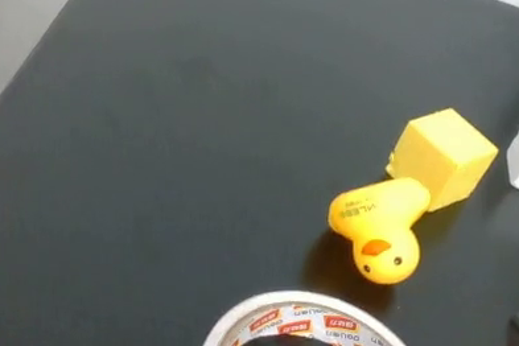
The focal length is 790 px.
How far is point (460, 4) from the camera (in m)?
0.654
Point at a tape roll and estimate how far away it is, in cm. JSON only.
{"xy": [329, 320], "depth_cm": 33.2}
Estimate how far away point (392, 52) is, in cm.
55.8
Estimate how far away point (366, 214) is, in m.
0.365
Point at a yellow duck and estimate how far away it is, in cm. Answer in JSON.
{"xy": [375, 214], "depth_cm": 36.4}
